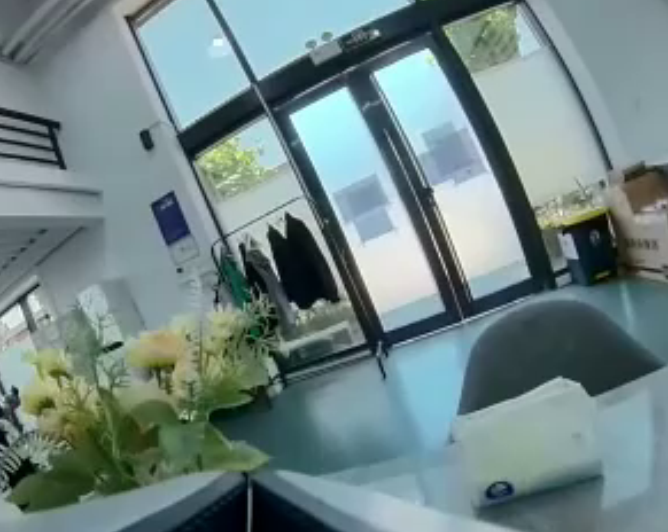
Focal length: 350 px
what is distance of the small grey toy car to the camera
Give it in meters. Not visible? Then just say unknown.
unknown

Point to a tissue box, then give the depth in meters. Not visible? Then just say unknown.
(526, 443), 0.32 meters

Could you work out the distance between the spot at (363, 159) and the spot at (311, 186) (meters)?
0.55 meters

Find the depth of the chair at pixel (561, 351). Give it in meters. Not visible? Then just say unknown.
0.64 meters

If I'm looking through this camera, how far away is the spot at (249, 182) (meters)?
3.34 meters

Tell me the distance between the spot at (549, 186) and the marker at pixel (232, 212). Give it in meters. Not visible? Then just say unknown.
unknown

